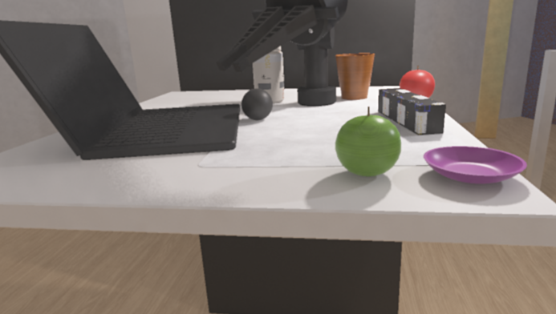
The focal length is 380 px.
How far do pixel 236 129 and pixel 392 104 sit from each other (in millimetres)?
262

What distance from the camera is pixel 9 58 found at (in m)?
0.460

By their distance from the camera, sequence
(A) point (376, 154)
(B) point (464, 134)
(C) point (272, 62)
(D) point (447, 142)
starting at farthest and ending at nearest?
(C) point (272, 62) > (B) point (464, 134) > (D) point (447, 142) > (A) point (376, 154)

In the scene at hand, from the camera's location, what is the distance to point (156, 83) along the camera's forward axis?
1.895m

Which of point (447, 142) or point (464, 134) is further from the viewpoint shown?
point (464, 134)

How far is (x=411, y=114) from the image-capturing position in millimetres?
554

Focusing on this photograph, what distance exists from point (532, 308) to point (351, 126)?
145.9cm

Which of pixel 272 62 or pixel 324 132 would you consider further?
pixel 272 62

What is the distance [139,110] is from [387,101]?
481mm

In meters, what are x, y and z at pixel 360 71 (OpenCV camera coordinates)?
(0.178, -0.184, 0.811)

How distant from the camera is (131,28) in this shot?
71.93 inches

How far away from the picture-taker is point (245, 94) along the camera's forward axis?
2.182 ft

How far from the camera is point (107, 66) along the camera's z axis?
2.360 ft

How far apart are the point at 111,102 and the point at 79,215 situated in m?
0.338

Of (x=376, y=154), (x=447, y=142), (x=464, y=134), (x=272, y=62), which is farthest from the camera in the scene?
(x=272, y=62)

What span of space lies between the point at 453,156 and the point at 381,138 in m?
0.110

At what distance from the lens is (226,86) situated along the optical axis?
3.860 ft

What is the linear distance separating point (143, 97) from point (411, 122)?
5.410 feet

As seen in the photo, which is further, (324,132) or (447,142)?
(324,132)

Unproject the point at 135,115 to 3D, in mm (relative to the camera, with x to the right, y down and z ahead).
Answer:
(-266, -78, 718)

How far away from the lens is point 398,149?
37.6 cm

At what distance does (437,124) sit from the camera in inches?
21.08

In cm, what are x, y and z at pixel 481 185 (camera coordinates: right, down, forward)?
(19.7, 2.8, 36.4)
